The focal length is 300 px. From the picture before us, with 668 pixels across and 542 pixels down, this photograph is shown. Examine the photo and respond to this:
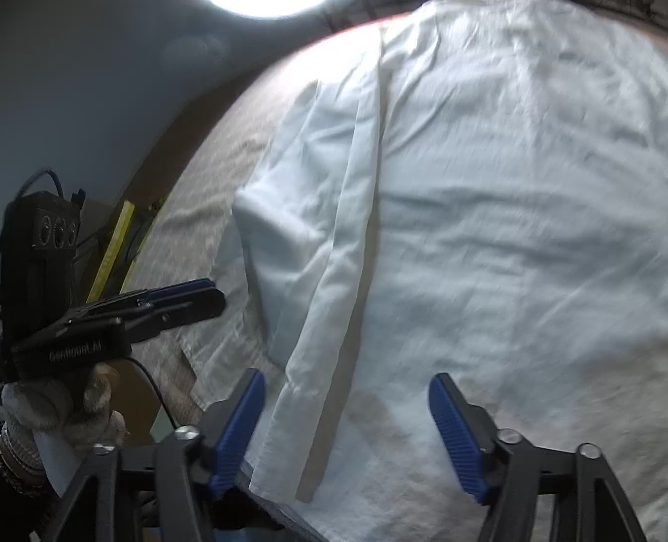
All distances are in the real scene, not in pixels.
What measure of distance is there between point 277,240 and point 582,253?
0.18 m

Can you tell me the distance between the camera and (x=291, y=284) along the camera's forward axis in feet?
0.58

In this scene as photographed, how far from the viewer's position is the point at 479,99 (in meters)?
0.18

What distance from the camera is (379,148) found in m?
0.20

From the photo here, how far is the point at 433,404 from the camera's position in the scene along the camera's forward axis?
9.8cm

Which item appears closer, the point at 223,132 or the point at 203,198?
the point at 203,198

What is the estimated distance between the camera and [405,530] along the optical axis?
0.09 metres

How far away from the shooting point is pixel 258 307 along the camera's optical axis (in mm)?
185

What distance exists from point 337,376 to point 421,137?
159mm

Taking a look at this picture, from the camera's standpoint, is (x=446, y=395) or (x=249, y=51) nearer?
(x=446, y=395)

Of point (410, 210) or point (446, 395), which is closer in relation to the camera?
point (446, 395)

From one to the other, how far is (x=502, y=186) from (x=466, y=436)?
0.12m

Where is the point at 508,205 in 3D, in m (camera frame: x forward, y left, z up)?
(0.129, -0.085, 0.034)

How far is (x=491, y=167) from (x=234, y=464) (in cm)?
17.8

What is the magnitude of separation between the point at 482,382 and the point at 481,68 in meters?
0.25

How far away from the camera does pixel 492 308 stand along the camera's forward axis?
0.12 meters

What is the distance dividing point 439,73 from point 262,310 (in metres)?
0.25

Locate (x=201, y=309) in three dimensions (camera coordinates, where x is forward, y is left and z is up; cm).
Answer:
(15.4, 7.3, -2.0)

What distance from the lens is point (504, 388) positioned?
0.341 feet

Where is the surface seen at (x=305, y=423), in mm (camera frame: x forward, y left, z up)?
(135, 14, -75)

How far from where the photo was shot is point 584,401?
77 millimetres

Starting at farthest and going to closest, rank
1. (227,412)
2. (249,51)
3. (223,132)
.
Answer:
(249,51)
(223,132)
(227,412)

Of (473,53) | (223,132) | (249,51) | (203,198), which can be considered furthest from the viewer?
(249,51)
